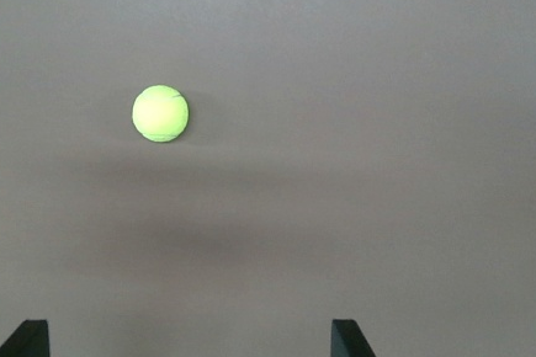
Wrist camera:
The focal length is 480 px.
> Would you mind estimating how wide the tennis ball is in millimeters? Roughly is fine. Answer in JSON.
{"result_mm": 64}
